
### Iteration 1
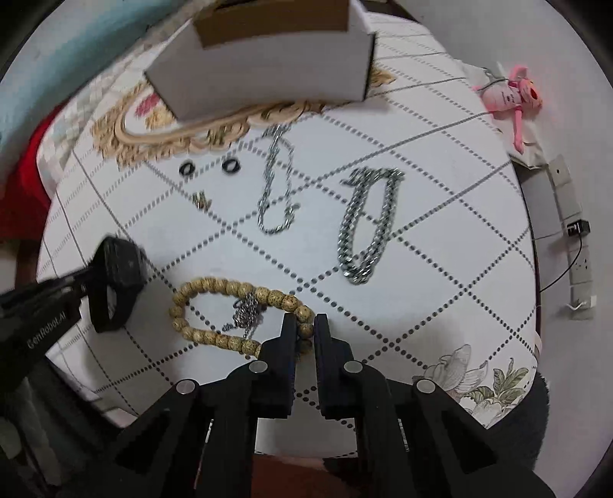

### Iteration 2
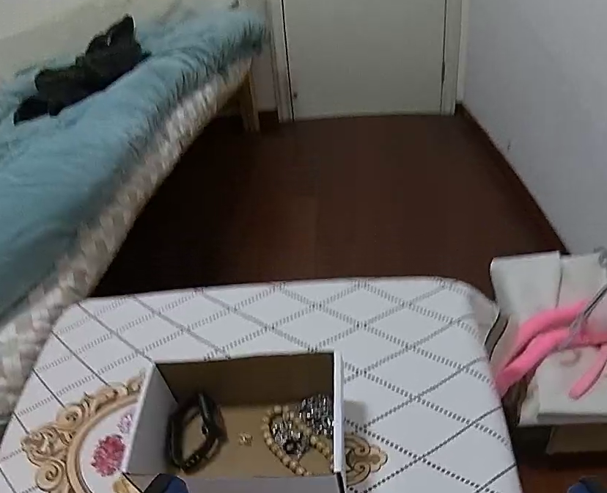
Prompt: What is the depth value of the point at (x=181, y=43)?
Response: 145.9 cm

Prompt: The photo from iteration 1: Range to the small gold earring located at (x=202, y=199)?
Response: 15.4 cm

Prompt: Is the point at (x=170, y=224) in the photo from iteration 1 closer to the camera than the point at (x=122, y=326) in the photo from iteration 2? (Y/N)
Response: Y

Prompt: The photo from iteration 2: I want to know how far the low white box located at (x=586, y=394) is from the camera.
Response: 62.8 cm

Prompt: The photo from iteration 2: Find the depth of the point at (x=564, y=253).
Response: 115.8 cm

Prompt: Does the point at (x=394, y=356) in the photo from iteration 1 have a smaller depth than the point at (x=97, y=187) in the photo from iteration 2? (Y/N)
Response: Y

